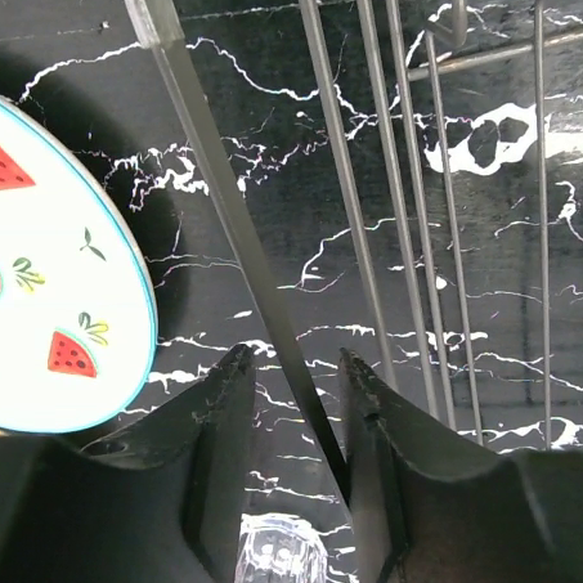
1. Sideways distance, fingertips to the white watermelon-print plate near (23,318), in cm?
14.9 left
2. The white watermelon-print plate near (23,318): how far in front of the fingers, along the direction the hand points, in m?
0.079
